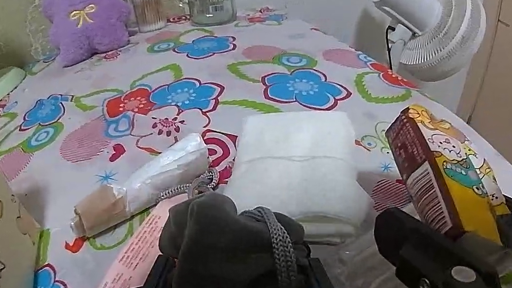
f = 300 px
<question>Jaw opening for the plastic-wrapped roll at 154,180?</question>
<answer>2.1 centimeters</answer>
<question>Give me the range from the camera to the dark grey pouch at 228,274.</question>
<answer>9.6 centimeters</answer>
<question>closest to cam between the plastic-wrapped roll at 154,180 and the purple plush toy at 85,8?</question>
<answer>the plastic-wrapped roll</answer>
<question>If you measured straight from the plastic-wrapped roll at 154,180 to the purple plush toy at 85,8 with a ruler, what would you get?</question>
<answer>39.6 centimeters</answer>
